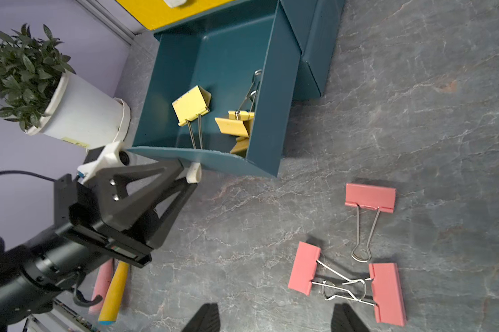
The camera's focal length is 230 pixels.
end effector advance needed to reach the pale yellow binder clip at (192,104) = 10.0 in
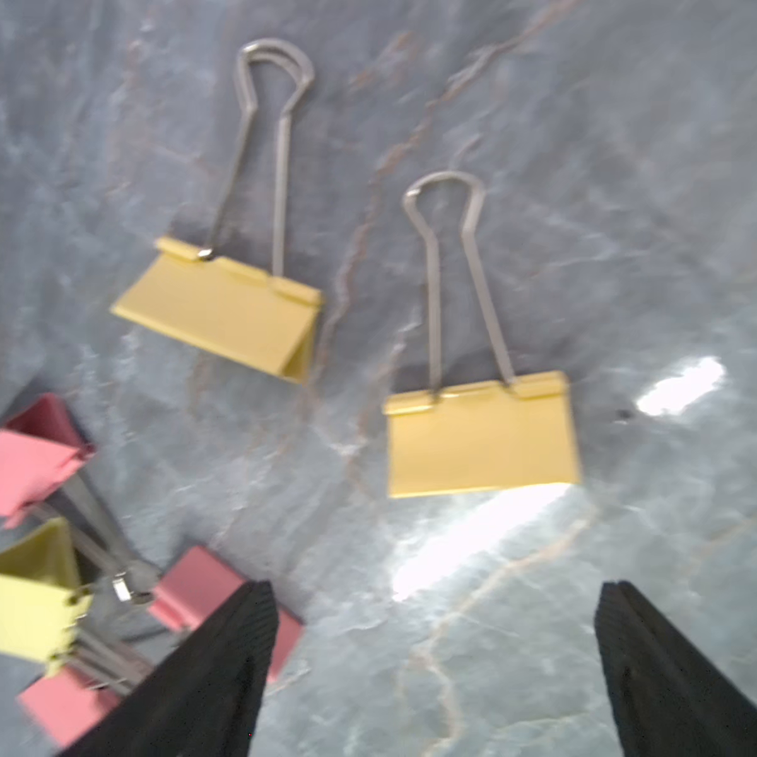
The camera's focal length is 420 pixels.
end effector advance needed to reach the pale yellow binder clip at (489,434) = 1.3 in
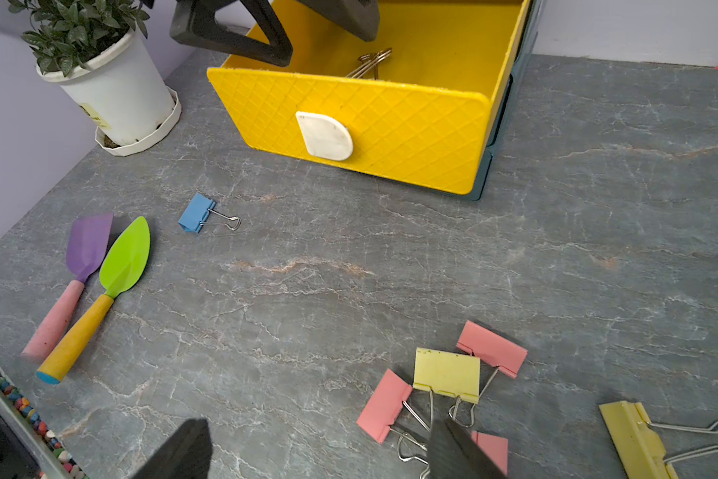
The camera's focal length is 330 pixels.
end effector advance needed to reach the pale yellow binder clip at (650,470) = 3.0 in
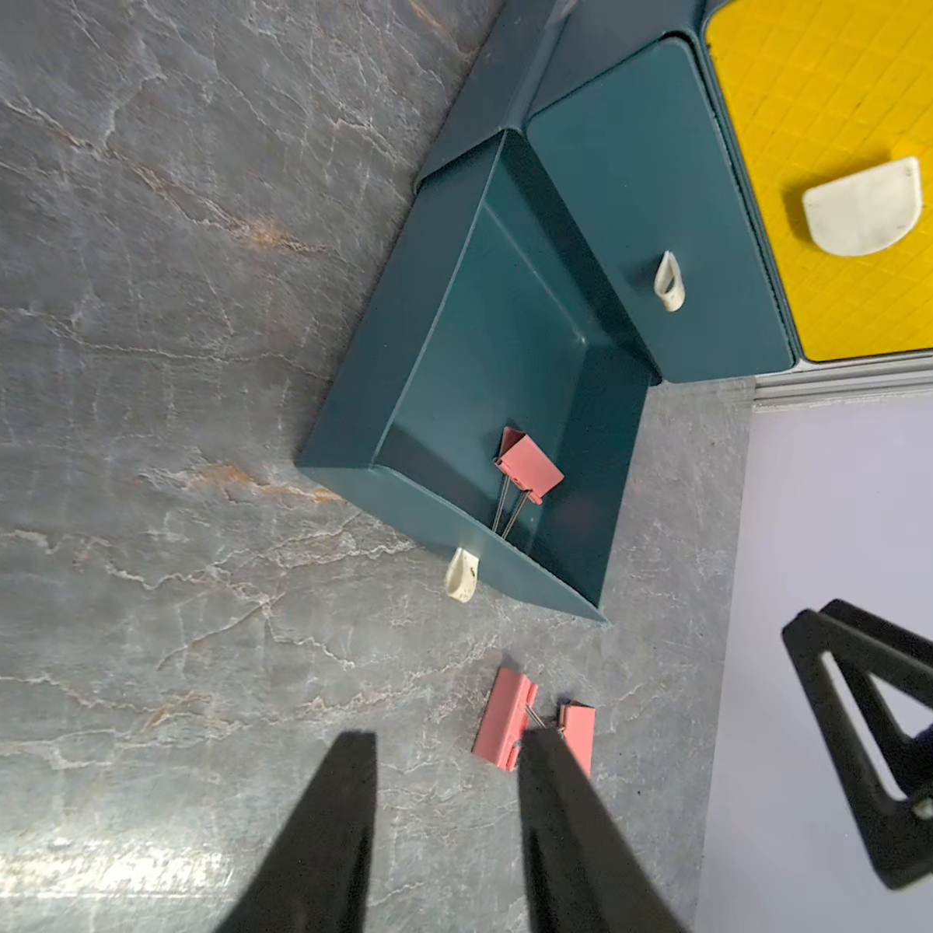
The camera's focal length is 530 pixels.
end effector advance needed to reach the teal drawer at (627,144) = 7.6 in
